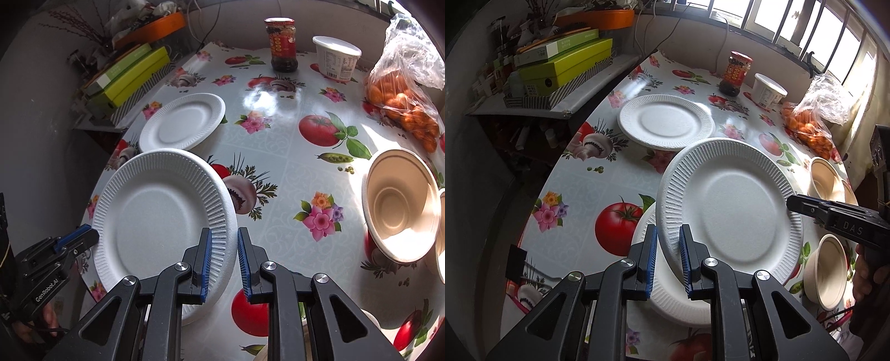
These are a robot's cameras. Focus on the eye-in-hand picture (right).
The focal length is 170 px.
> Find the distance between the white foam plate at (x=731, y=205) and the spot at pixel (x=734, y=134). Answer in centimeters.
Around 22 centimeters
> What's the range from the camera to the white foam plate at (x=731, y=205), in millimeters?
Around 158 millimeters
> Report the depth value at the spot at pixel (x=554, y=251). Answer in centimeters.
Around 16 centimeters
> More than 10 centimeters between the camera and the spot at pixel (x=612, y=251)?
Yes
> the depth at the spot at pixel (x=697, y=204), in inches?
Around 6 inches
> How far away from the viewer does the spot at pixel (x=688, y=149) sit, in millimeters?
Around 159 millimeters
